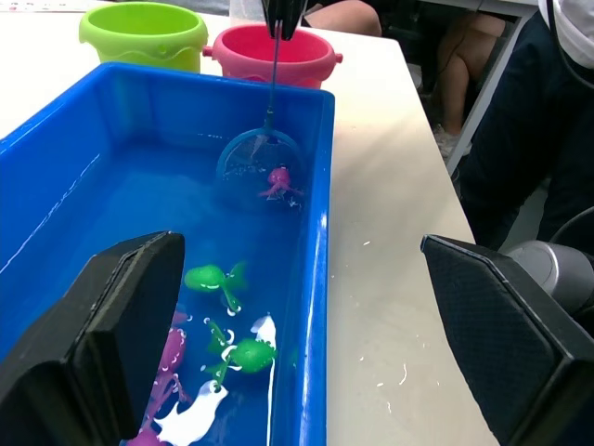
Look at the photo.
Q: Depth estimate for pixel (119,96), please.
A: 12.2 inches
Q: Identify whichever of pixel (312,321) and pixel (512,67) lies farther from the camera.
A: Pixel (512,67)
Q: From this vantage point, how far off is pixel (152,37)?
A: 12.6 inches
